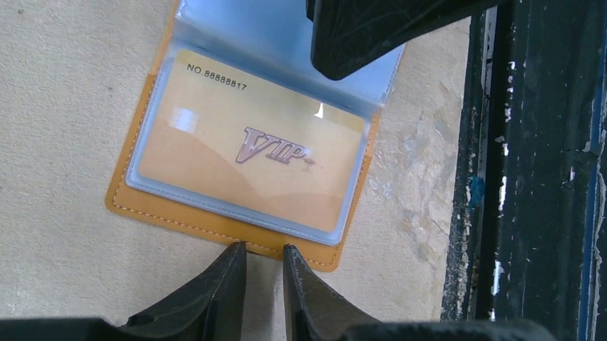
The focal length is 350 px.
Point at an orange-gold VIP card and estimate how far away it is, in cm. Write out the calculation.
Location: (249, 152)
Endpoints: (145, 114), (356, 178)
Span in the image = √((356 − 145)² + (178 − 114)²) = 220 px
Actual span ≈ 9.4 cm
Depth = focal length × actual span ÷ span in the image = 350 × 9.4 ÷ 220 = 15.0 cm
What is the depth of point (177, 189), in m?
0.14
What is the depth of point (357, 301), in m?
0.17
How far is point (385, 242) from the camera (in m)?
0.17
